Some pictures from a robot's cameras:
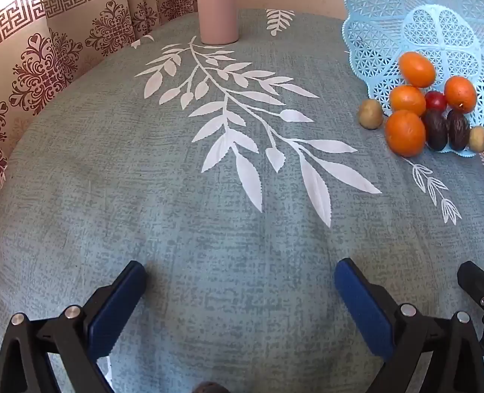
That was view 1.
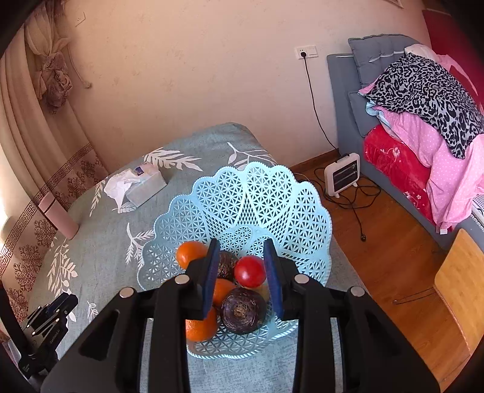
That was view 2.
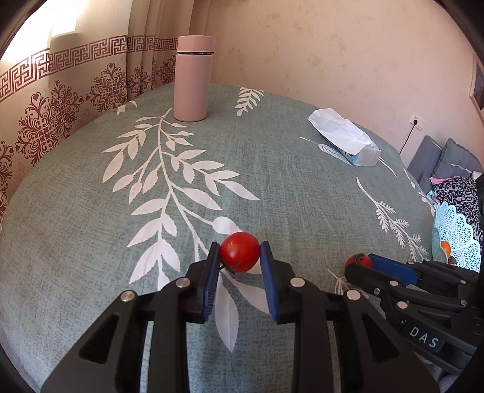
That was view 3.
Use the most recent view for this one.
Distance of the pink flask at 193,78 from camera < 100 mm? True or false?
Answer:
False
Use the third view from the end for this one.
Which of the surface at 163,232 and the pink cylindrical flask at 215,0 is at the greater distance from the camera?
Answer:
The pink cylindrical flask at 215,0
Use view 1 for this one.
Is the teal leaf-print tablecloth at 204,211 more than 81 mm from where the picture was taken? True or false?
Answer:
True
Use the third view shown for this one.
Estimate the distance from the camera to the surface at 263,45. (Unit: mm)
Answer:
~737 mm
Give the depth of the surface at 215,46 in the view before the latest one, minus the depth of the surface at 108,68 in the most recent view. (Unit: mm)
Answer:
542 mm
